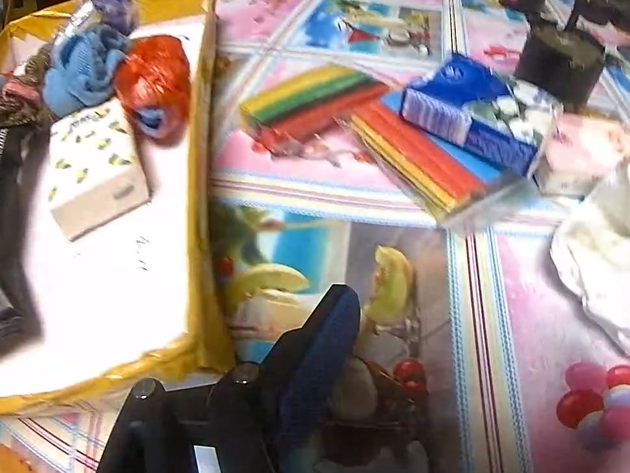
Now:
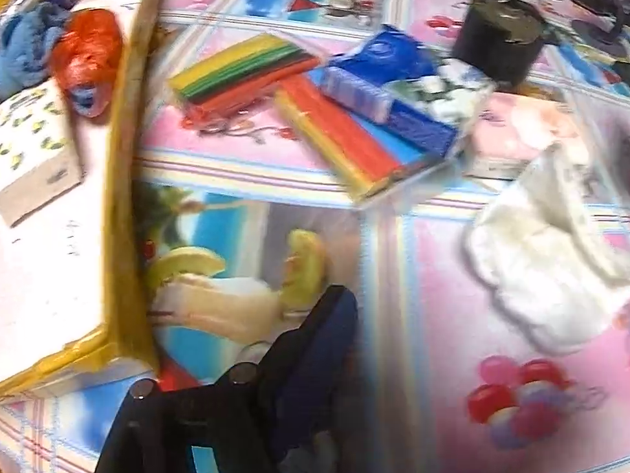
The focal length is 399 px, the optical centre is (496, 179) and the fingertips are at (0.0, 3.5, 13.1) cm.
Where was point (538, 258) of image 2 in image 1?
[617, 267]
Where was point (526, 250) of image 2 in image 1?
[605, 261]
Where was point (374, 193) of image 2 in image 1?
[457, 211]
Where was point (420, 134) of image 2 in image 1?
[499, 153]
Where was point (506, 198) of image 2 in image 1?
[580, 214]
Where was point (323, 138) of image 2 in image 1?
[402, 159]
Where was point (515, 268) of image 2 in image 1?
[596, 277]
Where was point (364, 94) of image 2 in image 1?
[444, 115]
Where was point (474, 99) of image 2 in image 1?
[547, 119]
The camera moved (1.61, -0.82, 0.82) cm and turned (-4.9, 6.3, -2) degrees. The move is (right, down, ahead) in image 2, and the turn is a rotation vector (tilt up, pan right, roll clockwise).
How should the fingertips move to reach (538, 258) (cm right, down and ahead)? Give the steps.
In image 1: (617, 267)
Lens distortion: too large to triangulate
Depth ≈ 17.1 cm
Right of the camera = (x − centre x) × depth ÷ focal length = (538 − 496) × 17.1 ÷ 399 = 1.8 cm
Down from the camera = (y − centre y) × depth ÷ focal length = (258 − 179) × 17.1 ÷ 399 = 3.4 cm
Offset = (right, down, depth) − fingertips = (1.8, 3.4, 17.1) − (0.0, 3.5, 13.1) = (1.8, -0.1, 4.0) cm
Between the fingers? no
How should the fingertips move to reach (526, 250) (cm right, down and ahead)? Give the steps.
In image 1: (605, 261)
Lens distortion: too large to triangulate
Depth ≈ 17.2 cm
Right of the camera = (x − centre x) × depth ÷ focal length = (526 − 496) × 17.2 ÷ 399 = 1.3 cm
Down from the camera = (y − centre y) × depth ÷ focal length = (250 − 179) × 17.2 ÷ 399 = 3.1 cm
Offset = (right, down, depth) − fingertips = (1.3, 3.1, 17.2) − (0.0, 3.5, 13.1) = (1.3, -0.4, 4.1) cm
Between the fingers? no
